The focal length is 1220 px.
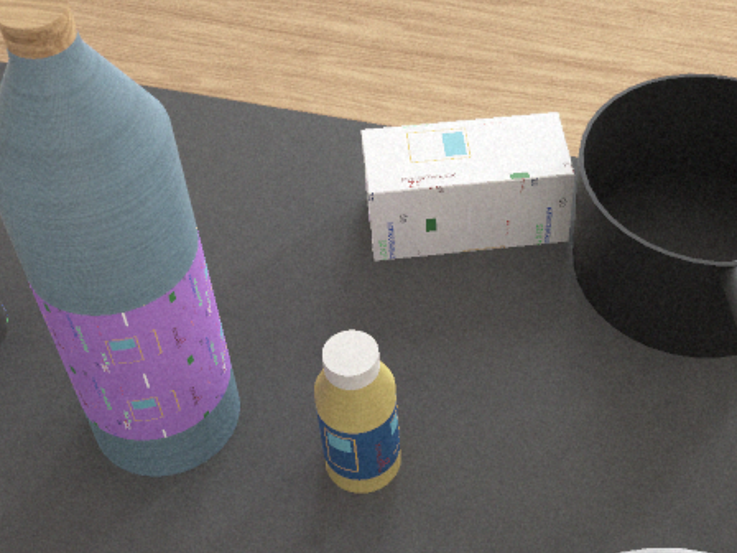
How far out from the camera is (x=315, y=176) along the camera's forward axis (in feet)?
2.921

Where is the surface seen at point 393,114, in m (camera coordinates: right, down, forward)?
(0.038, -0.241, 1.813)

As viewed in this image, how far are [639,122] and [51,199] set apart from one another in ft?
1.388

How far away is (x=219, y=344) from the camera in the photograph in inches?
27.67

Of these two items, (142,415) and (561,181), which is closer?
(142,415)

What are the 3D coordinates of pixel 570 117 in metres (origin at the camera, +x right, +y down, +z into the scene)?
(0.299, -0.236, 1.788)

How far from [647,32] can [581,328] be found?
4.046ft

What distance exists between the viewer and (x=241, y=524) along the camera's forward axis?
715 mm

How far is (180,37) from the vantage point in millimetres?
1953

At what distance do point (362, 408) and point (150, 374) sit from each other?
0.373 ft

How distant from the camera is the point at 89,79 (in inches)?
21.55

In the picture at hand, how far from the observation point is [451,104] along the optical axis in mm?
1820

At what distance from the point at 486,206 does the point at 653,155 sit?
0.458 ft

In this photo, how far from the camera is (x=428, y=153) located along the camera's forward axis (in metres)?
0.804

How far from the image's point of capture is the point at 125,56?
6.326 ft
